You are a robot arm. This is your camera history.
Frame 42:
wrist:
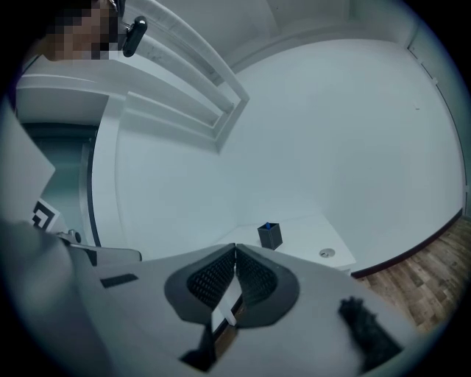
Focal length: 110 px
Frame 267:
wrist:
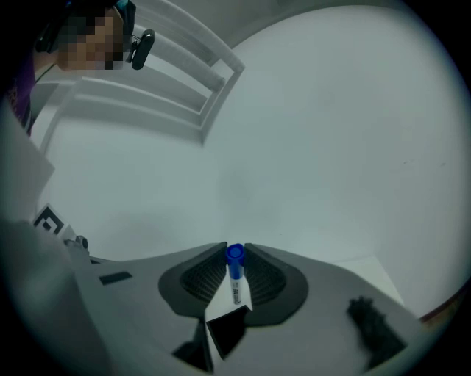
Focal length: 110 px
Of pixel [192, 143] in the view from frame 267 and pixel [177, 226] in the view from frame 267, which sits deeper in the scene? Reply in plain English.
Pixel [192, 143] in the view from frame 267.
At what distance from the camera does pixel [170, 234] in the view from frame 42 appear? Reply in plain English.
The depth is 57.2 cm.
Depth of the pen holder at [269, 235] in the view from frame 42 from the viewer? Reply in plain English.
About 52.5 cm.
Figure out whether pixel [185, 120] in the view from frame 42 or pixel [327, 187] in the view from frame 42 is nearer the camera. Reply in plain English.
I'd say pixel [327, 187] in the view from frame 42.
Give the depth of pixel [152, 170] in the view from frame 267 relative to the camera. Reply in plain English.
I'd estimate 50.0 cm.
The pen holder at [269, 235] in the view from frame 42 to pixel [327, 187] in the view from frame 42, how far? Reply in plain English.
My estimate is 61.6 cm.
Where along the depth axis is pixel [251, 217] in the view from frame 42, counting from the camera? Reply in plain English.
I'd say 104.8 cm.
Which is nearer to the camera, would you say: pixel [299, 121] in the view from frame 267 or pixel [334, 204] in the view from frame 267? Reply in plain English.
Pixel [334, 204] in the view from frame 267 is in front.
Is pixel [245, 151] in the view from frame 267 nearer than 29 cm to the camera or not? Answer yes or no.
No.
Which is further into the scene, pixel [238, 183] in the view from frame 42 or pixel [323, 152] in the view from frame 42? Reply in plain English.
That's pixel [238, 183] in the view from frame 42.
